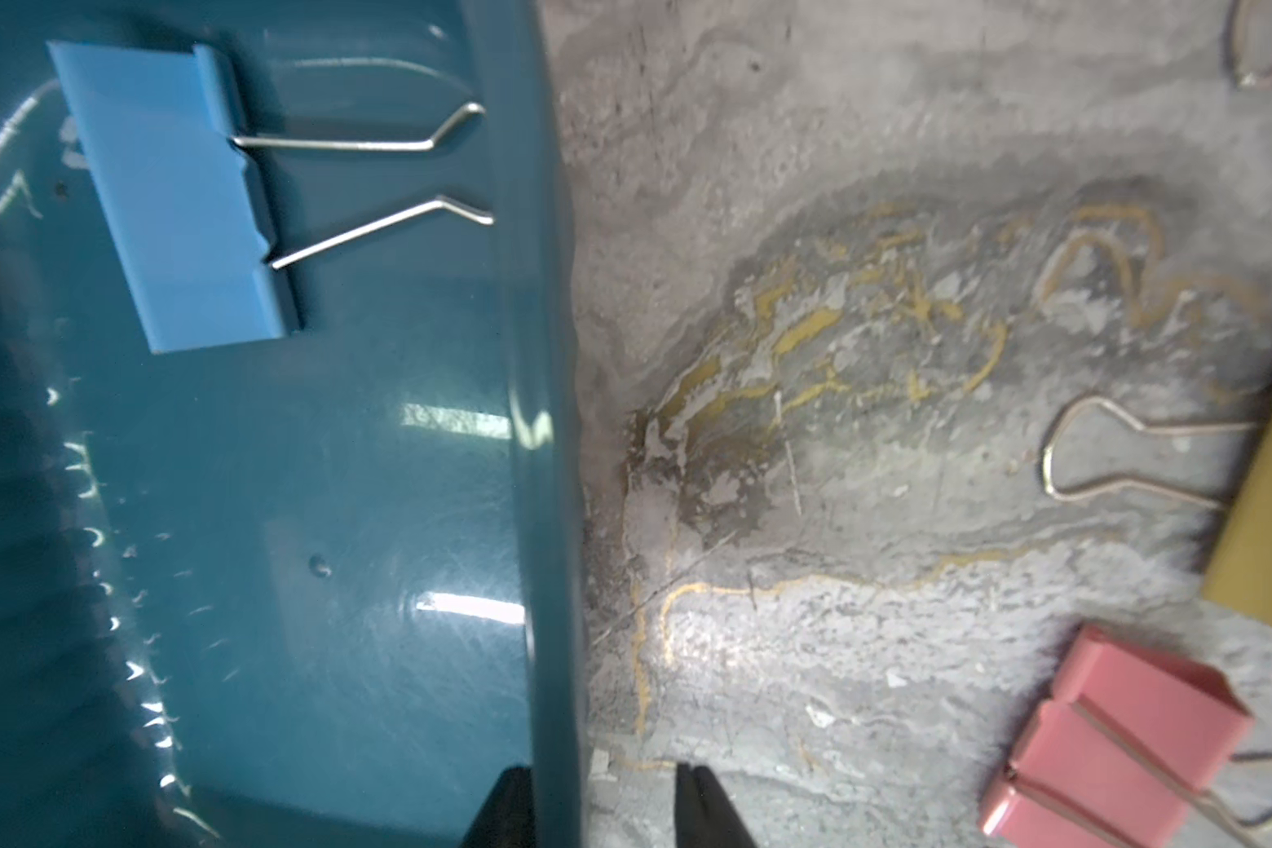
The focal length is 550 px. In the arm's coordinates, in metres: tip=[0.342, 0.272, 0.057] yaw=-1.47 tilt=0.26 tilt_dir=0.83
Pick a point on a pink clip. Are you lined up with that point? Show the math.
Pink clip: pixel (1162, 698)
Spot straight below the gripper: (615, 794)
Gap right in the image ~ 0.101 m
Gap up in the image ~ 0.009 m
Image right, in the arm's axes = (cos(yaw), sin(yaw)) = (cos(-1.47), sin(-1.47)) = (0.101, -0.995)
Image up, in the arm's axes = (-sin(yaw), cos(yaw)) = (0.995, 0.101)
Move = gap right * image right + gap up * image up = 0.101 * (0.101, -0.995) + 0.009 * (0.995, 0.101) = (0.019, -0.100) m
Target = tip + move = (0.342, 0.272) + (0.019, -0.100) = (0.361, 0.172) m
Distance to move = sqrt(0.019**2 + (-0.100)**2) = 0.102 m
Lined up (within 0.02 m)? 0.102 >= 0.02, so no
